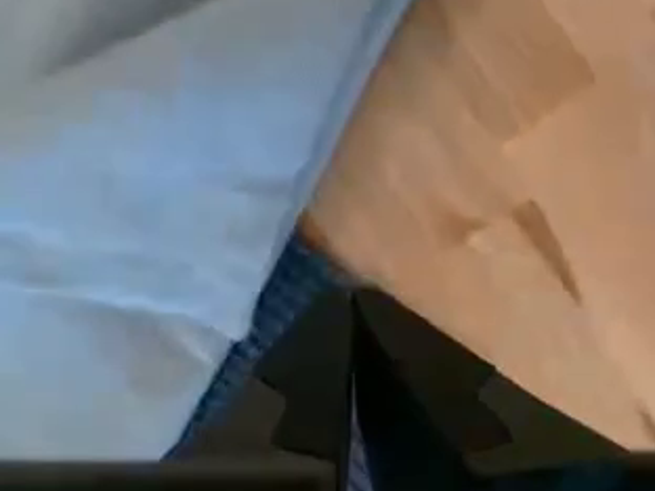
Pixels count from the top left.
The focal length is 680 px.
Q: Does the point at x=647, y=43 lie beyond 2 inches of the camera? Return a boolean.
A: True
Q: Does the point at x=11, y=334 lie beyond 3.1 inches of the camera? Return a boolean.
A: True
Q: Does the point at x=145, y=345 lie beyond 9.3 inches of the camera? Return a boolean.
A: False
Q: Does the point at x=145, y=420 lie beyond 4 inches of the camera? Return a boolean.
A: True
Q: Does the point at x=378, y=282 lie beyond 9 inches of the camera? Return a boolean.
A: False
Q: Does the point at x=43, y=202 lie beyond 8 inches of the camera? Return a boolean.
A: False
